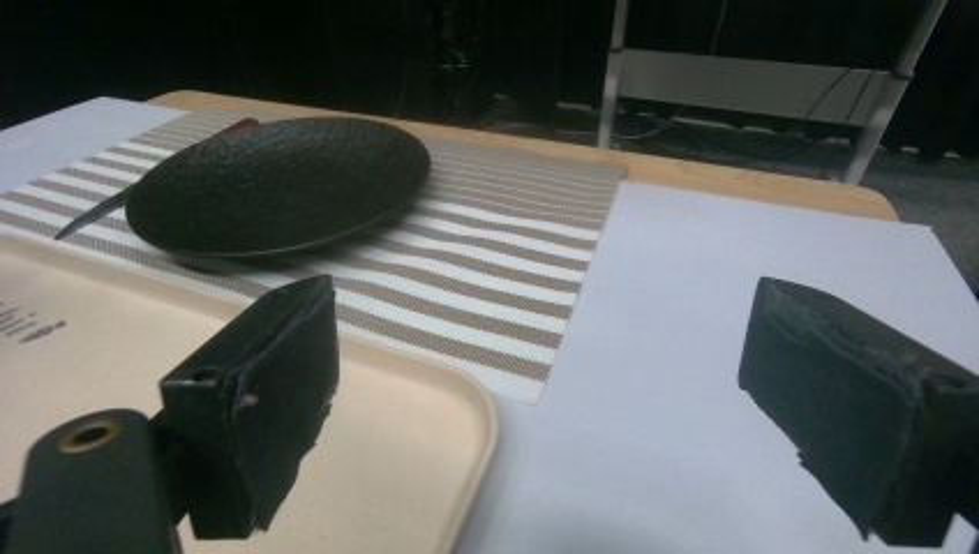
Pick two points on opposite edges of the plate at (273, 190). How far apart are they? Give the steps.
Physical size ≈ 20.2 cm
Opposite edges: (128, 214), (428, 161)
Size in the image = √((428 - 128)² + (214 - 161)²) = 305 px
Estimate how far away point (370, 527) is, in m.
0.185
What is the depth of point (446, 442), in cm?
21.2
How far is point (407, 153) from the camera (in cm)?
39.4
